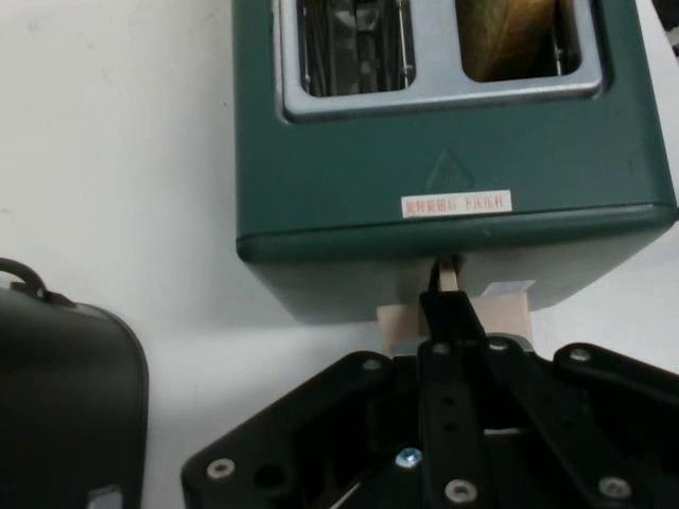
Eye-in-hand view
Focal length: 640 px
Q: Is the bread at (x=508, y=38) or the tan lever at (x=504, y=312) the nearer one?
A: bread
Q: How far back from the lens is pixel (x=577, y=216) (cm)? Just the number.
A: 17.8
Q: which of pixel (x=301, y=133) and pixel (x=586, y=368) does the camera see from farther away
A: pixel (x=301, y=133)
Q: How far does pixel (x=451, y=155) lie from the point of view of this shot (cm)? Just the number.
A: 18.1
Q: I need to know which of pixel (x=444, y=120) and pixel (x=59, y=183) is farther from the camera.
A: pixel (x=59, y=183)
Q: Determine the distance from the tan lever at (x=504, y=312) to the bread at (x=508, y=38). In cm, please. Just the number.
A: 9.8
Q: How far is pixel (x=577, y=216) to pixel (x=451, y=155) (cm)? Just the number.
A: 3.8
